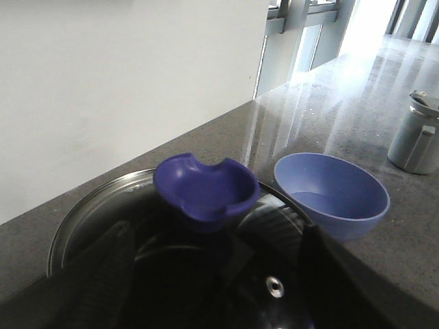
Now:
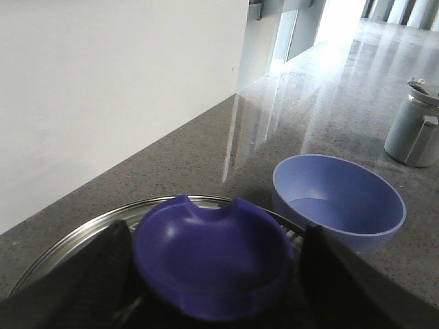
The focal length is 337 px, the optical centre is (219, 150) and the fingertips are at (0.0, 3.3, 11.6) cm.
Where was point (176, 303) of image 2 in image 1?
[179, 205]
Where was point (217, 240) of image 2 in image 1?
[211, 183]
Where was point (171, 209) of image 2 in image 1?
[180, 160]
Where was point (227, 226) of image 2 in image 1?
[218, 175]
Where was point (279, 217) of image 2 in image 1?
[269, 188]
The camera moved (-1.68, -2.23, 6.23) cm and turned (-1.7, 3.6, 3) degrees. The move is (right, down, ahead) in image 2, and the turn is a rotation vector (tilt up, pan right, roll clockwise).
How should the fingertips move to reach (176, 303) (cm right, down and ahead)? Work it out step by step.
Match in image 1: (179, 205)
Lens distortion: small
Corrected for the turn = (179, 205) rotated by (1.7, -3.6, -3) degrees = (160, 198)
Disparity in y = 198 − 303 = -105 px
Pixels from centre = 198 − 150 = 48 px
Depth = (focal length × move down − pixels from centre × move ahead) / disparity = (337 × (-2.23) − 48 × 6.23) / (-105) = (-751.51 − 299.04) / (-105) = -1050.55 / (-105) = 10.0 cm
Right of the camera = (x − centre x) × depth / focal length = (176 − 219) × 10.0 / 337 = -1.3 cm
Down from the camera = (y − centre y) × depth / focal length = (303 − 150) × 10.0 / 337 = 4.5 cm
From the fingertips = (right, down, depth) − fingertips = (-1.3, 4.5, 10.0) − (0.0, 3.3, 11.6) = (-1.3, 1.2, -1.6) cm
Would the fingertips close on that exact spot? yes
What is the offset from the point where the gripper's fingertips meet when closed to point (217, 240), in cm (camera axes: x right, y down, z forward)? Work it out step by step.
Match in image 1: (211, 183)
Lens distortion: small
Corrected for the turn = (211, 183) rotated by (1.7, -3.6, -3) degrees = (191, 174)
Disparity in y = 174 − 240 = -66 px
Pixels from centre = 174 − 150 = 24 px
Depth = (focal length × move down − pixels from centre × move ahead) / disparity = (337 × (-2.23) − 24 × 6.23) / (-66) = (-751.51 − 149.52) / (-66) = -901.03 / (-66) = 13.7 cm
Right of the camera = (x − centre x) × depth / focal length = (217 − 219) × 13.7 / 337 = -0.1 cm
Down from the camera = (y − centre y) × depth / focal length = (240 − 150) × 13.7 / 337 = 3.7 cm
From the fingertips = (right, down, depth) − fingertips = (-0.1, 3.7, 13.7) − (0.0, 3.3, 11.6) = (-0.1, 0.4, 2.1) cm
Would the fingertips close on that exact spot? no
